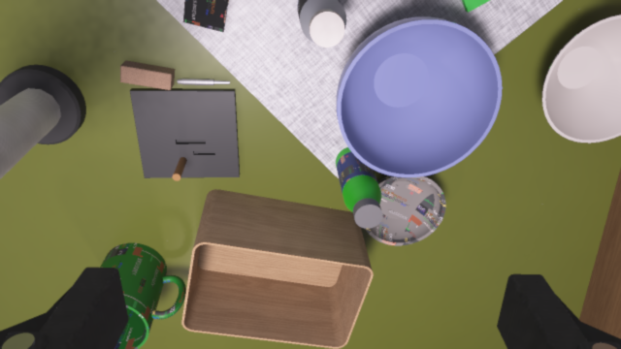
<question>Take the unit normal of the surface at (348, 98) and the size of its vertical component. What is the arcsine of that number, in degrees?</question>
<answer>36 deg</answer>
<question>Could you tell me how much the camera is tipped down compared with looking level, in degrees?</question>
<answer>61 deg</answer>
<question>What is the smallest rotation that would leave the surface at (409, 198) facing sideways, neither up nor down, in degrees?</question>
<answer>90 deg</answer>
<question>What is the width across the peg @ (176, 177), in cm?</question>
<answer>0.9cm</answer>
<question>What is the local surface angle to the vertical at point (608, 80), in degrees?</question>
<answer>41 deg</answer>
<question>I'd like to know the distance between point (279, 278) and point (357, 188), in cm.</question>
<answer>24.5cm</answer>
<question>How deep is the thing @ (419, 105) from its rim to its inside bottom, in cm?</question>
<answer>8.1cm</answer>
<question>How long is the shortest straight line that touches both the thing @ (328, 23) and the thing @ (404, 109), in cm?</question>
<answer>2.5cm</answer>
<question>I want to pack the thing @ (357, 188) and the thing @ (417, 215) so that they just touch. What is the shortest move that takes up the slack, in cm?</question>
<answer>1.4cm</answer>
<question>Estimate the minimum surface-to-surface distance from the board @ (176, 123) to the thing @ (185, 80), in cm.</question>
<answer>0.5cm</answer>
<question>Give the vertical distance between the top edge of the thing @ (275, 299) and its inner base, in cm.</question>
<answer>11.3cm</answer>
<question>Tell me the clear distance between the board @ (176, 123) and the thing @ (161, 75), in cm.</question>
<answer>0.5cm</answer>
